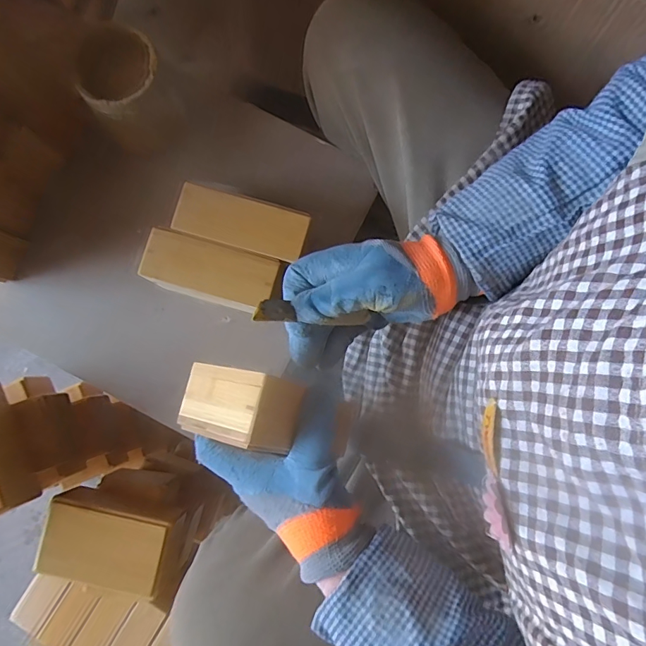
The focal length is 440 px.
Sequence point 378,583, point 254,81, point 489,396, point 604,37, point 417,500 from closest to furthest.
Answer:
point 489,396, point 378,583, point 417,500, point 604,37, point 254,81

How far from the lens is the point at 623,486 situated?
175mm

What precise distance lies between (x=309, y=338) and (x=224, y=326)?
0.544 ft

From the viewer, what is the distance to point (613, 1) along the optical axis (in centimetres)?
42.6

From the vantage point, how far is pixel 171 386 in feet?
1.576

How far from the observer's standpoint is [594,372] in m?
0.181

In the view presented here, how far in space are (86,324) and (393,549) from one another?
37.1 centimetres

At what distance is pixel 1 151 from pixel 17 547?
2.501 feet

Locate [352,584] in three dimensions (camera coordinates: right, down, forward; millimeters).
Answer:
(19, 170, 289)

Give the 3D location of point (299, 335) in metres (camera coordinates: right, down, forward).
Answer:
(-0.018, 0.009, 0.342)

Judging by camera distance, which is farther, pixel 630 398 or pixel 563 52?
pixel 563 52

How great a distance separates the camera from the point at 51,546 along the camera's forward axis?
0.439 metres

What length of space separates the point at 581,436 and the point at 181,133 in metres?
0.461

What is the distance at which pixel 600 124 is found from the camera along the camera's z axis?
29.2 centimetres

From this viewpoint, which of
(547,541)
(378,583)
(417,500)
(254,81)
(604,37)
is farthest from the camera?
(254,81)

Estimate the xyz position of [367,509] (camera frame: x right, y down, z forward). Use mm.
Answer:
(44, 186, 443)

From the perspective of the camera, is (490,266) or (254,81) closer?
(490,266)

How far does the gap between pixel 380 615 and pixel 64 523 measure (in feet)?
1.093

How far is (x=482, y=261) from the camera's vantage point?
0.310 metres

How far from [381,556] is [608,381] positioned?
7.78 inches

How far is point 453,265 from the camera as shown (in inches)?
12.42

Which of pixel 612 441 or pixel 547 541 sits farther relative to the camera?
pixel 547 541

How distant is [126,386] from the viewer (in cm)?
47.5
